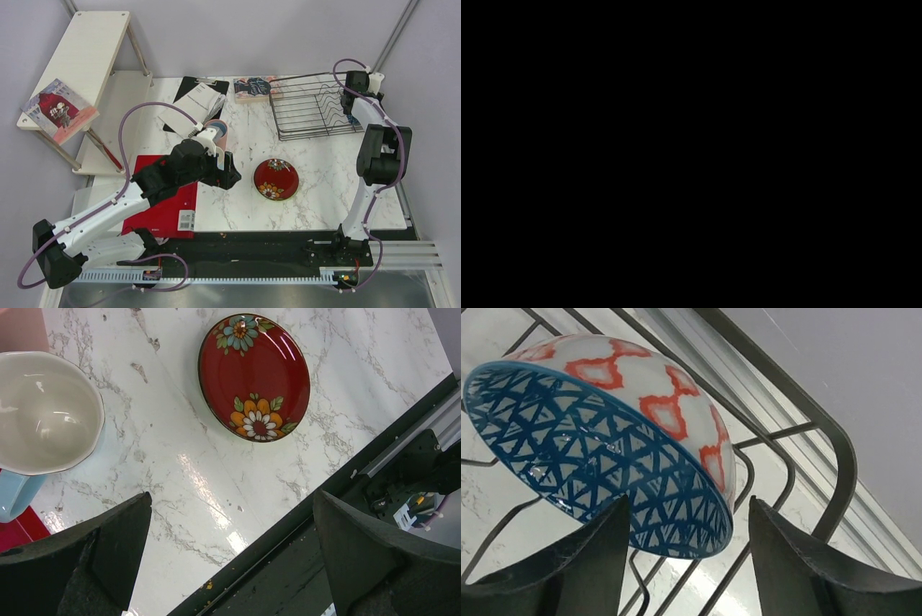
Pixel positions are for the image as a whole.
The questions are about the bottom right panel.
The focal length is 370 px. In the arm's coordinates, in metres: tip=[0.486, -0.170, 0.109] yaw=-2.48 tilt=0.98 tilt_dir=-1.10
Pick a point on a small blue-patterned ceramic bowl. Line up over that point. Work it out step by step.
Small blue-patterned ceramic bowl: pixel (597, 451)
Where the gripper would land: (670, 504)
Error right in the picture ≈ -0.036 m
Error up in the picture ≈ 0.028 m
Picture right, in the arm's axes = (cos(yaw), sin(yaw)) = (cos(-2.48), sin(-2.48)) = (-0.789, -0.614)
Picture up, in the arm's axes = (-sin(yaw), cos(yaw)) = (0.614, -0.789)
Move = error right * picture right + error up * picture up = -0.036 * (-0.789, -0.614) + 0.028 * (0.614, -0.789) = (0.046, 0.000) m
Target = tip + move = (0.486, -0.170) + (0.046, 0.000) = (0.532, -0.170) m
Length of the move = sqrt(0.046^2 + 0.000^2) = 0.046 m
Lined up already (within 0.02 m)? 0.046 >= 0.02, so no
